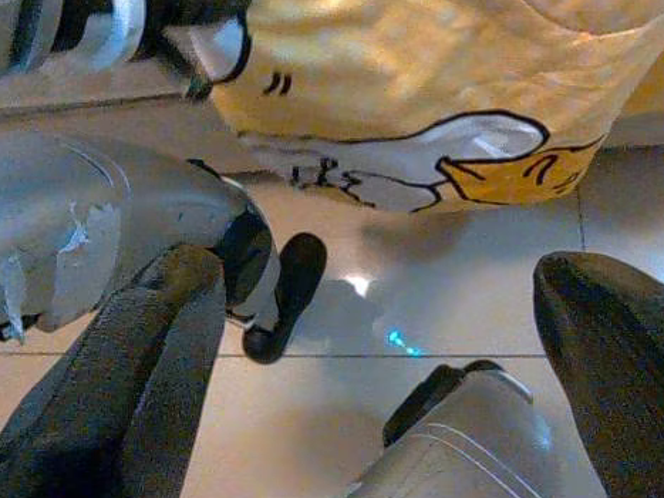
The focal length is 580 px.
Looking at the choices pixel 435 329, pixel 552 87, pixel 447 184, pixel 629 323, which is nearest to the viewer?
pixel 629 323

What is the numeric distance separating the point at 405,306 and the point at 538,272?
0.670 metres

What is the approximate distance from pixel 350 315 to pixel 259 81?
446 mm

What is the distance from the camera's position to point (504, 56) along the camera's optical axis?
0.358 meters

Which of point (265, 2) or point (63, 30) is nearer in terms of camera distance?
point (63, 30)

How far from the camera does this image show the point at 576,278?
0.294 ft

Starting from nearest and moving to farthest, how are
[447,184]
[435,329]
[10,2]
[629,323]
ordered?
[629,323]
[10,2]
[447,184]
[435,329]

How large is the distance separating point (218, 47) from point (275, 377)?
0.525m

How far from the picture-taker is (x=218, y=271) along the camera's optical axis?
10.0 cm

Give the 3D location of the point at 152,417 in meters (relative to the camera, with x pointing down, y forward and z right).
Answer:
(0.020, 0.069, -0.021)

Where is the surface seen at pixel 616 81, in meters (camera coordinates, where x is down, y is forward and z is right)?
(-0.109, 0.370, 0.185)

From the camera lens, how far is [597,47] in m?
0.343

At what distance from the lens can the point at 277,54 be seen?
0.371 metres

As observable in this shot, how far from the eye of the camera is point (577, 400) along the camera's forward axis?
92 millimetres

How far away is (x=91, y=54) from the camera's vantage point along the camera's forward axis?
259 millimetres

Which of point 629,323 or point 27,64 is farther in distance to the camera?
point 27,64

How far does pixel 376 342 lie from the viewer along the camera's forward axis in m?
0.769

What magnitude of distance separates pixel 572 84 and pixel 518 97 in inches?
1.35

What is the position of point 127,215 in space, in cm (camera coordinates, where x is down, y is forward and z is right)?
(-1.8, 31.1, -10.9)

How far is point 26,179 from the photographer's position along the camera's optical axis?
10.36 inches

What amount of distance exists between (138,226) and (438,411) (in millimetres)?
191

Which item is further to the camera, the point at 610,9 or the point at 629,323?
the point at 610,9

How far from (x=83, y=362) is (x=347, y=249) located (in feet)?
2.391
